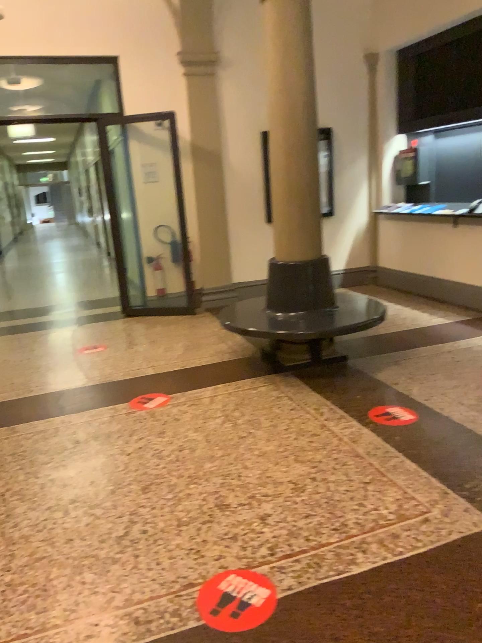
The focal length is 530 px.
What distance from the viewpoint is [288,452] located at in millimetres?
2951

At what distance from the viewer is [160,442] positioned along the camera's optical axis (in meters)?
3.18

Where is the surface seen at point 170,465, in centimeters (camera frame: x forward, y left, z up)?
(290, 38, -82)

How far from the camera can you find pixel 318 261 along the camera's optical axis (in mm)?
4230

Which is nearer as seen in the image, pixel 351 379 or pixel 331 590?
pixel 331 590

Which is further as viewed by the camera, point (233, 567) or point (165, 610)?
point (233, 567)

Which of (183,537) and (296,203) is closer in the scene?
(183,537)

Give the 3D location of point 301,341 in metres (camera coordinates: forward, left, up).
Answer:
(4.16, -0.48, -0.21)

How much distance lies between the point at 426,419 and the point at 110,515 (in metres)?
1.90

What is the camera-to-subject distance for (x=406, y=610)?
1.82 m

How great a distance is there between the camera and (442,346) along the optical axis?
4.52 metres

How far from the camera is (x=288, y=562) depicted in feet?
6.88

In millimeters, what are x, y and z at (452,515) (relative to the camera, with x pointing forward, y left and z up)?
(2291, -912, -862)

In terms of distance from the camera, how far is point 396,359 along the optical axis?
14.1ft

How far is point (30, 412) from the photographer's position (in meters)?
3.75

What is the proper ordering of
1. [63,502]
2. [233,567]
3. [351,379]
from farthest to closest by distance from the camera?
[351,379]
[63,502]
[233,567]

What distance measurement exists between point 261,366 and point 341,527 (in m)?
2.10

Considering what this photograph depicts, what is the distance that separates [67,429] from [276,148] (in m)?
2.50

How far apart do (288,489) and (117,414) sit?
58.9 inches

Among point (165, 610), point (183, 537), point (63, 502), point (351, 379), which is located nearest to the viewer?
point (165, 610)

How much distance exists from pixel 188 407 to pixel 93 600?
1.75 metres

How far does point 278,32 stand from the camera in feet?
12.6

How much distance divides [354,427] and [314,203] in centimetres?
181
